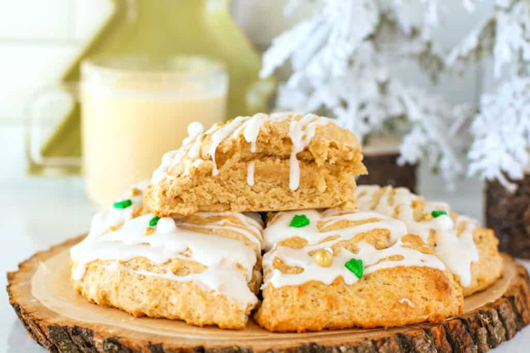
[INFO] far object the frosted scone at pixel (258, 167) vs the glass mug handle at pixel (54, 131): the glass mug handle
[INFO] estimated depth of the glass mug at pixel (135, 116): 64 cm
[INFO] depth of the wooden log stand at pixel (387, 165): 66 cm
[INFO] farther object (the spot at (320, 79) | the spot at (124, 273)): the spot at (320, 79)
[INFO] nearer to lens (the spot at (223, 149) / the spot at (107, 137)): the spot at (223, 149)
